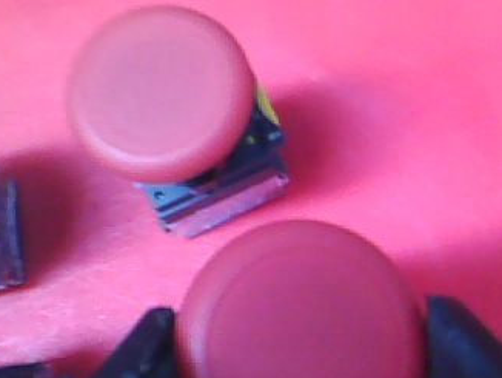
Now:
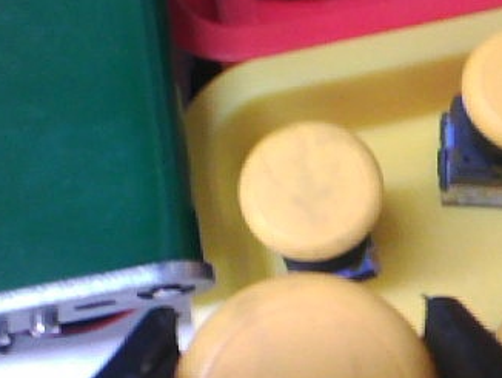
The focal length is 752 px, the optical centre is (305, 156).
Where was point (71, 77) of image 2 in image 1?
out of view
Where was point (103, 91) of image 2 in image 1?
out of view
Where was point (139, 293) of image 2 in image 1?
out of view
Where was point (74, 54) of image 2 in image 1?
out of view
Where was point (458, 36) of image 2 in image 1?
out of view
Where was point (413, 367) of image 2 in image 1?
moved
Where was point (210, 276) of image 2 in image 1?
out of view
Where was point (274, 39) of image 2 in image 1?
out of view
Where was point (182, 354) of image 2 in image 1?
on the gripper
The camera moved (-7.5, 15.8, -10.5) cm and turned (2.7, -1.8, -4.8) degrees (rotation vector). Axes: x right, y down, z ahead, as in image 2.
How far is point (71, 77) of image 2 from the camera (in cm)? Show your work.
In image 1: out of view, so can't triangulate
Depth by eye: about 22.5 cm
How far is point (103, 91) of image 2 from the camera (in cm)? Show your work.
In image 1: out of view, so can't triangulate
Depth by eye: about 22.3 cm
